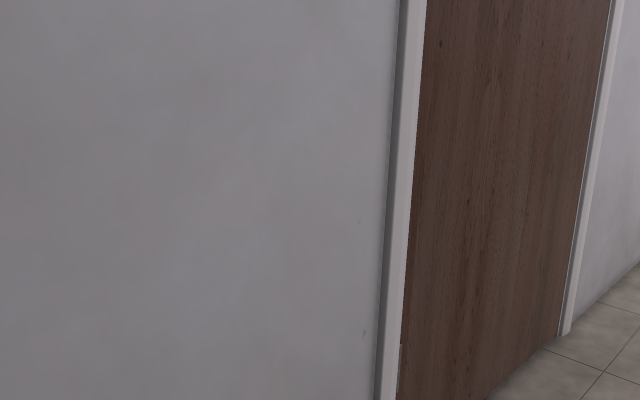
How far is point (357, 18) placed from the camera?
73.4 centimetres

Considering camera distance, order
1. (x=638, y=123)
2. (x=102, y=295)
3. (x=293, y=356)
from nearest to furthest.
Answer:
1. (x=102, y=295)
2. (x=293, y=356)
3. (x=638, y=123)

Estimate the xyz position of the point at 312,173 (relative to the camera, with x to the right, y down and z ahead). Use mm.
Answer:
(-9, -32, 732)

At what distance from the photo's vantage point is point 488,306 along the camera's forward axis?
1.23 meters

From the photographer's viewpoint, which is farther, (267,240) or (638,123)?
(638,123)

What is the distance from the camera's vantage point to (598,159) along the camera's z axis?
5.149 feet

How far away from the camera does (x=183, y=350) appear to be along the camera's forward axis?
637mm

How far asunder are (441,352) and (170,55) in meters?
0.79

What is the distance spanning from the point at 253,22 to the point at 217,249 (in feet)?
0.78

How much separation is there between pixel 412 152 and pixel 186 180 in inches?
15.15

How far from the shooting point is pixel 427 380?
3.592 feet

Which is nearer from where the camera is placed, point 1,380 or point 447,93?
point 1,380

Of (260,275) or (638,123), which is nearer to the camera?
(260,275)

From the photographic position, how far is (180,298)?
61.9 centimetres

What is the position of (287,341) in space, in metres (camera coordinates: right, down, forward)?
(-0.041, 0.179, 0.765)

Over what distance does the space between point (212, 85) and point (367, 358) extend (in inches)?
20.20

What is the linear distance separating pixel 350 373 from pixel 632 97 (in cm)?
126.4

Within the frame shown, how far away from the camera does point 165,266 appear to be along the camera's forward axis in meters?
0.60

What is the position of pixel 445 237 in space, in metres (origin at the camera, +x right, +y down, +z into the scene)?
(0.214, 0.064, 1.030)

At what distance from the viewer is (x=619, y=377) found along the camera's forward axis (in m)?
1.44

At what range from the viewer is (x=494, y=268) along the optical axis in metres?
1.22

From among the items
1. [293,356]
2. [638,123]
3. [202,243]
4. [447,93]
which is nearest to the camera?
[202,243]

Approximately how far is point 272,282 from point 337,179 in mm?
156
